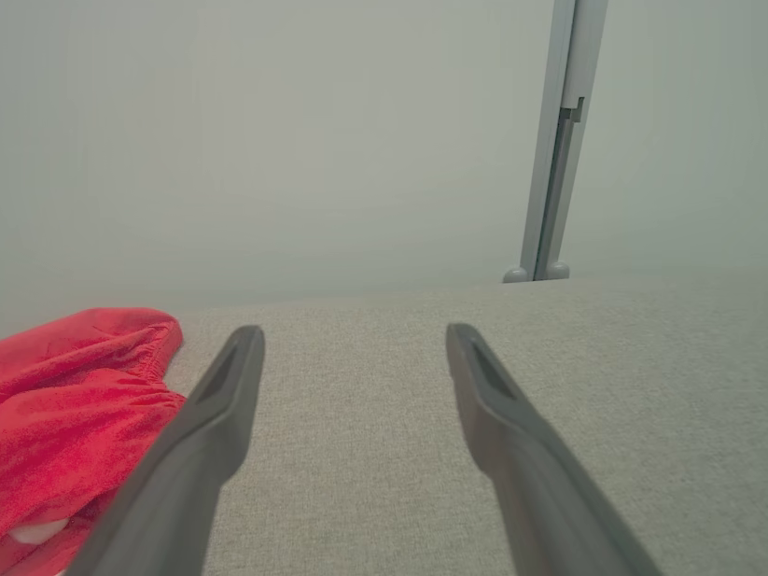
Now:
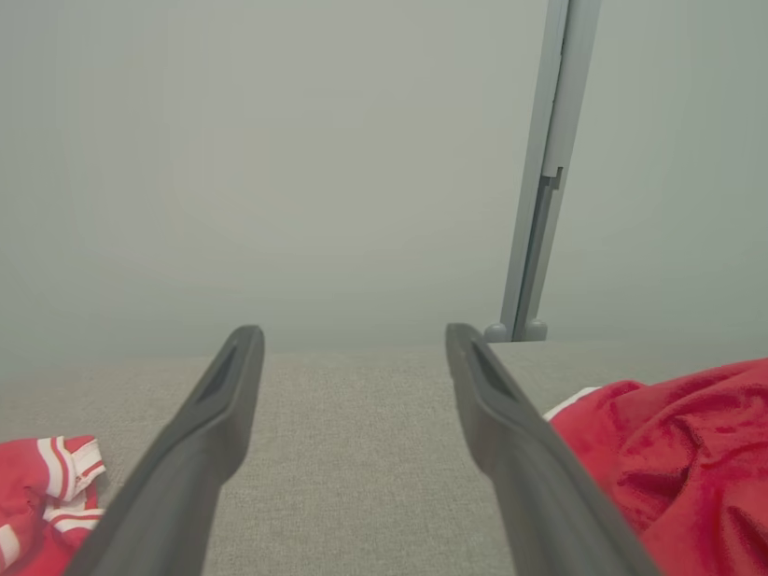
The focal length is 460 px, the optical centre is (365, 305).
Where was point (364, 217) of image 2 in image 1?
[375, 161]
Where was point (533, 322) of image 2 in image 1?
[555, 265]
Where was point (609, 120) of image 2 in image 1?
[634, 42]
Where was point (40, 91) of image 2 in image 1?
[35, 45]
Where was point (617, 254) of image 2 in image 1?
[643, 189]
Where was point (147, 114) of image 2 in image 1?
[145, 63]
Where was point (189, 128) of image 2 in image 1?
[189, 75]
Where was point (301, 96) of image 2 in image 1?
[303, 33]
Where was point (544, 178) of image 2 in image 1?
[564, 111]
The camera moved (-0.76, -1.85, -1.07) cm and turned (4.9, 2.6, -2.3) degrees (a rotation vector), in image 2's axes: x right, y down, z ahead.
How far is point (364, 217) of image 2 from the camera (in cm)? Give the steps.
In image 1: (375, 161)
Lens distortion: small
Corrected for the turn = (375, 161) rotated by (-4.9, -2.6, 2.3) degrees = (359, 203)
Shift in y = 203 - 217 = -14 px
Pixels from centre = 203 - 305 = -102 px
Depth = (focal length * move down - pixels from centre * move ahead) / shift = (460 * (-1.85) - (-102) * (-1.07)) / (-14) = (-851 - 109.14) / (-14) = -960.14 / (-14) = 68.6 cm
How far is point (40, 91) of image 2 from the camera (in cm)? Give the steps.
In image 1: (35, 45)
Lens distortion: too large to triangulate
Depth ≈ 56.6 cm
